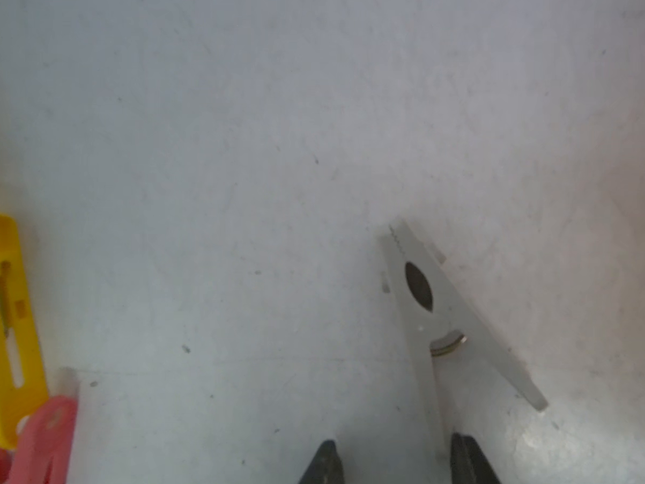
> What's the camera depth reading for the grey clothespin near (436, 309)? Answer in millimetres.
Approximately 86 mm
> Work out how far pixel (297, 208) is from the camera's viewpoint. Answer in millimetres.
Approximately 92 mm
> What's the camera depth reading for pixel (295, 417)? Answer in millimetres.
Approximately 96 mm
